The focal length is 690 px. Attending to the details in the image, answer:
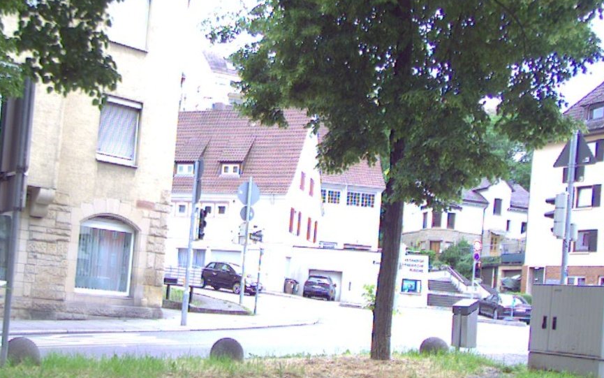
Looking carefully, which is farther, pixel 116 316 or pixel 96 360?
pixel 116 316

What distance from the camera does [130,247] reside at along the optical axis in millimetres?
19246

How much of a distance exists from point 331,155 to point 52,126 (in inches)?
377

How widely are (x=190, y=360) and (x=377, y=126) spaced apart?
13.6ft

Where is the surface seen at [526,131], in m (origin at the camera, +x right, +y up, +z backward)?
(2.74, 0.65, -9.47)

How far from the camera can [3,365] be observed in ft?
21.1

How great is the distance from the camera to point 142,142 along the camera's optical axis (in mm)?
19497

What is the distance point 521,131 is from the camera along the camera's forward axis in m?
9.43

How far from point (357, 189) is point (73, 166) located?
48.4 m

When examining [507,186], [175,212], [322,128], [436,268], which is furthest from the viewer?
[507,186]

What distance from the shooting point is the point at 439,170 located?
919 centimetres

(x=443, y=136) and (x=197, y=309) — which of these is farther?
(x=197, y=309)

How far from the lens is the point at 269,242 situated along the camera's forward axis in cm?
4545

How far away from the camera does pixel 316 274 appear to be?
140 ft

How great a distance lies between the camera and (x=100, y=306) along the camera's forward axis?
1820 centimetres

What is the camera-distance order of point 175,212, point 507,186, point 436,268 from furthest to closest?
1. point 507,186
2. point 436,268
3. point 175,212

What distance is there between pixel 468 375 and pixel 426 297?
38706mm

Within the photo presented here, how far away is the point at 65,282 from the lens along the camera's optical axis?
57.9 feet

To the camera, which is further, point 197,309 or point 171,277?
point 171,277

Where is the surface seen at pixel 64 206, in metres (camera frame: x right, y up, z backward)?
(-6.34, -0.38, -17.77)

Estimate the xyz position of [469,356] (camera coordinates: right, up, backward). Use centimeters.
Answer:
(258, -255, -1122)

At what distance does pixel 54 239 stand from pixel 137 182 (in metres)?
2.98

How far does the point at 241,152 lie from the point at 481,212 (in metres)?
33.6
